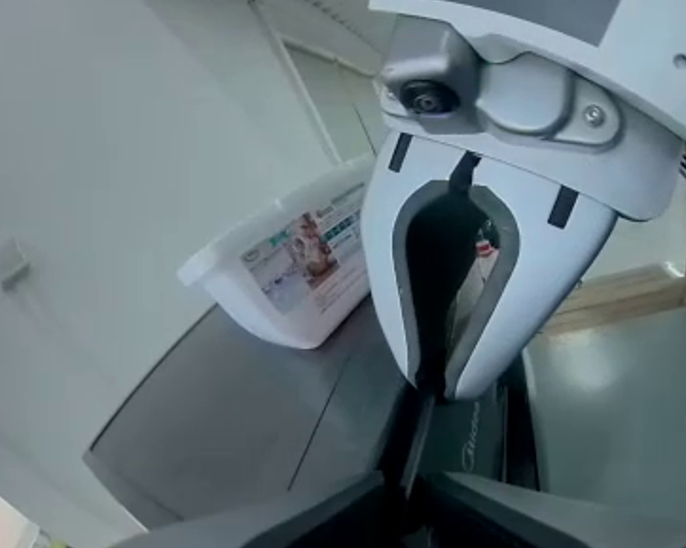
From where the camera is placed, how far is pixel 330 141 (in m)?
2.083

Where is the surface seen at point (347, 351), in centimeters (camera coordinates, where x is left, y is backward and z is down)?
(-0.2, -18.1, 5.0)

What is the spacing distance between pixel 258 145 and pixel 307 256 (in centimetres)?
146.9

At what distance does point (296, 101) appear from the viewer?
1.913 meters

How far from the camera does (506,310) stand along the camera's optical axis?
0.297ft

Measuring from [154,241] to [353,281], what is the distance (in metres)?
0.890

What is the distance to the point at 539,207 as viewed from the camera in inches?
3.16

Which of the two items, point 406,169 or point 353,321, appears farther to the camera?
point 353,321

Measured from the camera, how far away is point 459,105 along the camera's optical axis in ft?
0.256

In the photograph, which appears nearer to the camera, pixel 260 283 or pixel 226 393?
pixel 260 283

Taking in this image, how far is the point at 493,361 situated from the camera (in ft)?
0.311

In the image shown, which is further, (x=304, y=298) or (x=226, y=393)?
(x=226, y=393)

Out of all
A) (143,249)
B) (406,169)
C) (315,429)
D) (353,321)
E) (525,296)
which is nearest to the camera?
(525,296)

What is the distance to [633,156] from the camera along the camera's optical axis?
5.5cm

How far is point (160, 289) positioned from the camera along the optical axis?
32.88 inches

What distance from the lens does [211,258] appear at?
155 mm

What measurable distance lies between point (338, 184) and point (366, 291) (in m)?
0.083

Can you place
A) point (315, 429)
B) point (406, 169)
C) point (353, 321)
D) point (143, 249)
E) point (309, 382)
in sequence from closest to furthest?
point (406, 169) < point (315, 429) < point (309, 382) < point (353, 321) < point (143, 249)

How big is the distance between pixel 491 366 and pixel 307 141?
2049 millimetres

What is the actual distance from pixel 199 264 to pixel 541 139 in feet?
0.532

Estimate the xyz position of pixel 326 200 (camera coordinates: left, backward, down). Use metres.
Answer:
(0.012, -0.206, -0.052)

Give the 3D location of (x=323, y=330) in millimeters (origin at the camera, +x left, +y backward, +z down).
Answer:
(15, -199, 39)

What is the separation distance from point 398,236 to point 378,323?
8.9 cm
